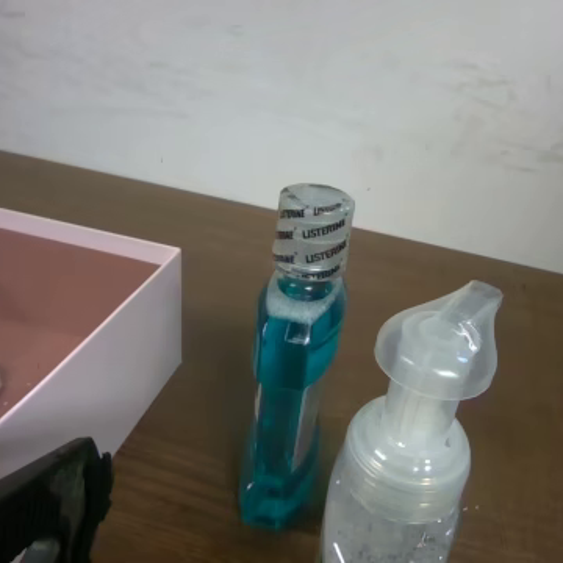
Looking at this photo, is the box or the mouthwash bottle at (x=304, y=296) farther from where the picture was taken? Reply in plain English.
The box sits farther back.
Set the gripper width for the mouthwash bottle at (x=304, y=296): how wide is it, in millimetres? Reply in plain English.
About 33 mm.
Checking: how far is the box at (x=71, y=313) from the mouthwash bottle at (x=304, y=296), in millimetres? Reply in plain English.
Around 233 mm, point to point.
